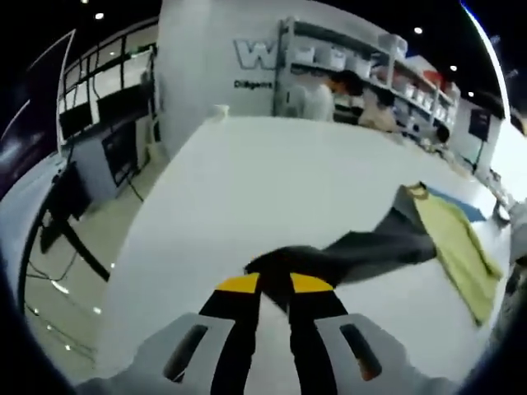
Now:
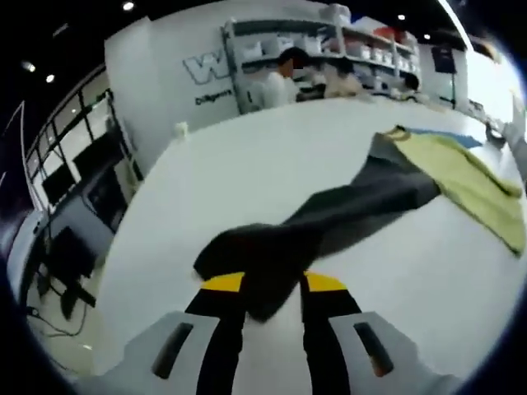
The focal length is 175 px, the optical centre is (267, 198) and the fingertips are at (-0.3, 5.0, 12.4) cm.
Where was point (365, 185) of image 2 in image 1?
[384, 235]
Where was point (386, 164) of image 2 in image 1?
[403, 220]
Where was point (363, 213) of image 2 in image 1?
[377, 258]
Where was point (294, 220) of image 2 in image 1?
[329, 249]
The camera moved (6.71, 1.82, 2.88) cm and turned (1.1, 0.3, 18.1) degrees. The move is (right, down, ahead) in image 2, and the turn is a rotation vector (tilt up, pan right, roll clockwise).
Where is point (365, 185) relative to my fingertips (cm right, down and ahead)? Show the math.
Same point in image 1: (384, 235)
Lens distortion: too large to triangulate
Depth ~ 19.9 cm
Right of the camera ~ 12.5 cm
Down from the camera ~ -1.6 cm
Offset = (right, down, depth) - fingertips = (12.5, -1.6, 19.9) - (-0.3, 5.0, 12.4) = (12.8, -6.6, 7.5) cm
If I closed now, would that point be between the fingertips? no
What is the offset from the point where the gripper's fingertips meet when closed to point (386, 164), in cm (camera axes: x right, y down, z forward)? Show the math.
Same point in image 1: (403, 220)
Lens distortion: too large to triangulate
Depth ~ 23.1 cm
Right of the camera ~ 19.2 cm
Down from the camera ~ -5.4 cm
Offset = (right, down, depth) - fingertips = (19.2, -5.4, 23.1) - (-0.3, 5.0, 12.4) = (19.5, -10.4, 10.7) cm
If I closed now, would that point be between the fingertips? no
